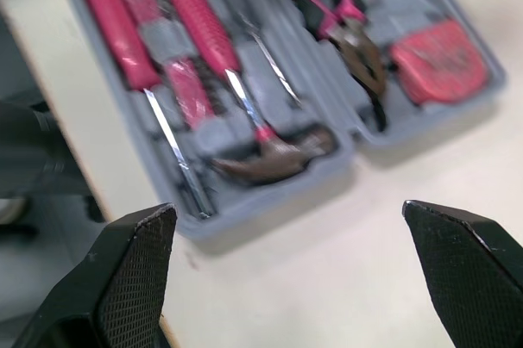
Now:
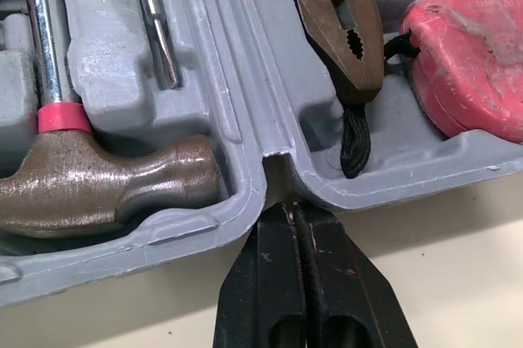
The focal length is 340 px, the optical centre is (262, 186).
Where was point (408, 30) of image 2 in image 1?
[392, 58]
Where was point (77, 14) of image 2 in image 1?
[254, 86]
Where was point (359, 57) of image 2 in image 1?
[375, 79]
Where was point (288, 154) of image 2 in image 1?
[357, 129]
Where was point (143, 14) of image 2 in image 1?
[279, 79]
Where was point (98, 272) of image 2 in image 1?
[304, 184]
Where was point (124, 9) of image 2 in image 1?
[271, 79]
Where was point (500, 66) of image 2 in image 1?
[436, 70]
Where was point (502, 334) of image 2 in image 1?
[455, 185]
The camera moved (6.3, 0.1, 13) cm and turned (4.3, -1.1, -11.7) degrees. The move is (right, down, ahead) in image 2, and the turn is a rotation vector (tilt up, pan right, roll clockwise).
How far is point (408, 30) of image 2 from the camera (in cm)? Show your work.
Same point in image 1: (392, 58)
Lens distortion: small
Without the rotation = (392, 58) rotated by (-4.3, 1.1, 11.7) degrees = (417, 114)
Disparity in y = 114 - 30 = 84 px
Pixels from centre = 114 - 186 = -72 px
Depth = (focal length · move down - pixels from centre · move ahead) / disparity = (340 · 0.1 - (-72) · 13) / 84 = (34 - (-936)) / 84 = 970 / 84 = 11.5 cm
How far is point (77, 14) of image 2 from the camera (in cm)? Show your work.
Same point in image 1: (254, 86)
Lens distortion: small
Without the rotation = (254, 86) rotated by (-4.3, 1.1, 11.7) degrees = (278, 114)
Disparity in x = 278 - 77 = 201 px
Pixels from centre = 278 - 262 = 16 px
Depth = (focal length · move right - pixels from centre · move ahead) / disparity = (340 · 6.3 - 16 · 13) / 201 = (2142 - 208) / 201 = 1934 / 201 = 9.6 cm
